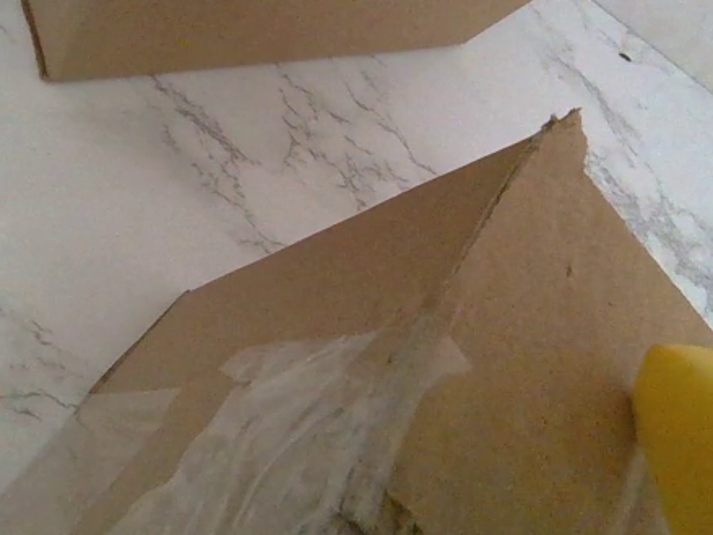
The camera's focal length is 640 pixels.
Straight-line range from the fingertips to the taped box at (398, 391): 0.8 inches.
